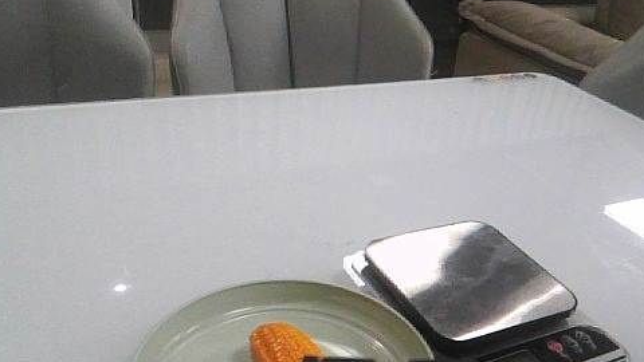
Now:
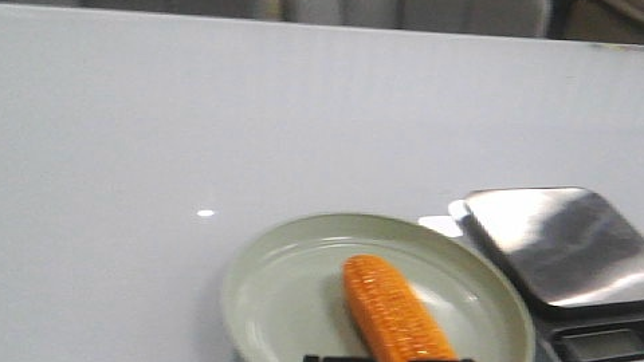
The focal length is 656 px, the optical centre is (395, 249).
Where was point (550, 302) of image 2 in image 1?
[452, 337]
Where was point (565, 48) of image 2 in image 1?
[449, 86]
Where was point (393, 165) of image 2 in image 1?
[294, 226]
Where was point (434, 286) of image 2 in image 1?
[340, 340]
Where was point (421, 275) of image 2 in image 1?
[327, 332]
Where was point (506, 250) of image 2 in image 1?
[408, 293]
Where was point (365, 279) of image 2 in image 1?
[273, 347]
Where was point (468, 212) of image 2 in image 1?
[369, 262]
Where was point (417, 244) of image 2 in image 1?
[322, 302]
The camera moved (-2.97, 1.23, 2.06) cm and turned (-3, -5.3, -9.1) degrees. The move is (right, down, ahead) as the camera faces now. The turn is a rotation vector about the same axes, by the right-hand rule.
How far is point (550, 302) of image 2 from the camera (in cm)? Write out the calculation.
Match in image 1: (452, 337)
Lens distortion: small
Corrected for the turn = (452, 337) rotated by (3, 5.3, 9.1) degrees = (501, 316)
Parallax in x = 501 − 550 = -49 px
Pixels from centre = 501 − 395 = 106 px
Depth = (focal length × move right − pixels from centre × move ahead) / parallax = (656 × (-2.97) − 106 × 2.06) / (-49) = (-1948.32 − 218.36) / (-49) = -2166.68 / (-49) = 44.2 cm
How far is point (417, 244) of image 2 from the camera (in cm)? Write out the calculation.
Match in image 1: (322, 302)
Lens distortion: small
Corrected for the turn = (322, 302) rotated by (3, 5.3, 9.1) degrees = (378, 260)
Parallax in x = 378 − 417 = -39 px
Pixels from centre = 378 − 395 = -17 px
Depth = (focal length × move right − pixels from centre × move ahead) / parallax = (656 × (-2.97) − (-17) × 2.06) / (-39) = (-1948.32 − (-35.02)) / (-39) = -1913.3 / (-39) = 49.1 cm
